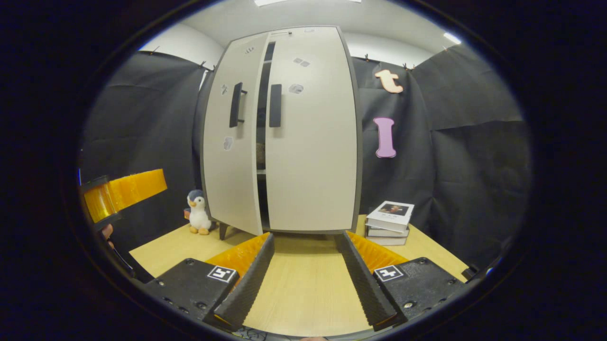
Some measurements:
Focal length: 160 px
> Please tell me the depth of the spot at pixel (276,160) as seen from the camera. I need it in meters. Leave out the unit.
0.394
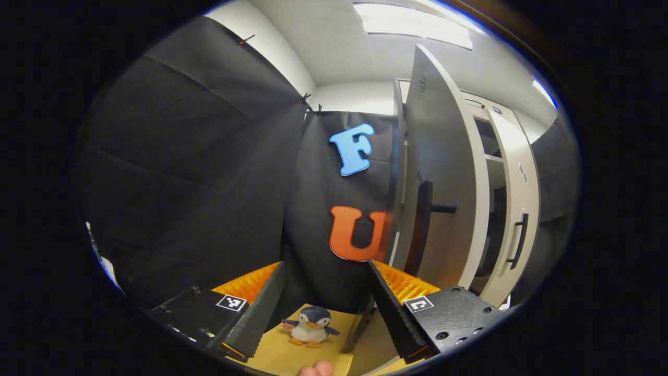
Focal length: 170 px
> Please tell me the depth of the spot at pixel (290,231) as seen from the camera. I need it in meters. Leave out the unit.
0.851
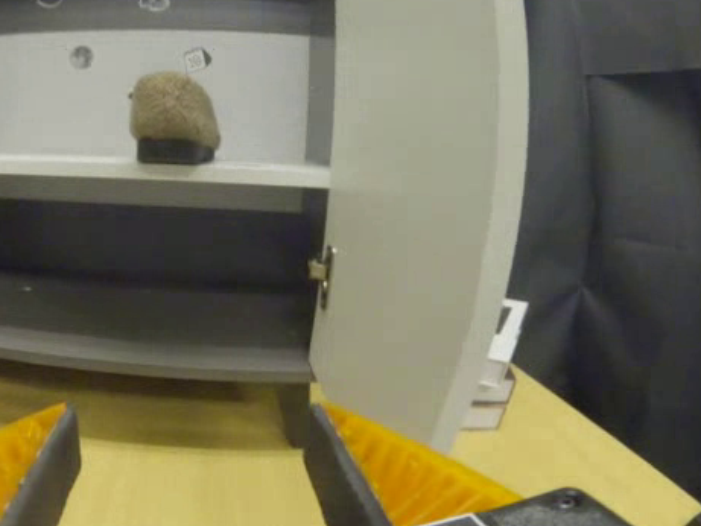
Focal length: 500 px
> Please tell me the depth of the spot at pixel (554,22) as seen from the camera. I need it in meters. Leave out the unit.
0.972
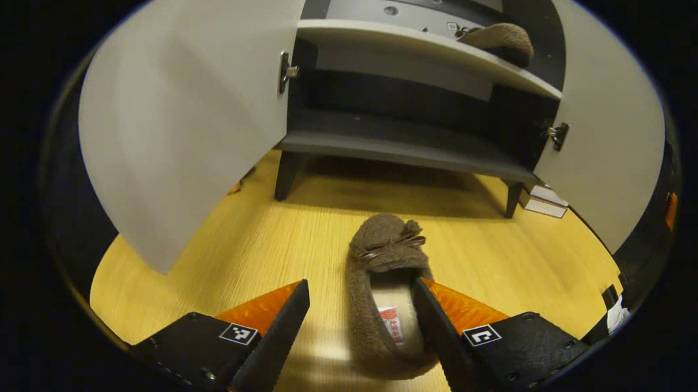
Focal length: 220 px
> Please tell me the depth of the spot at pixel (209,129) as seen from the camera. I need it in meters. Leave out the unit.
0.114
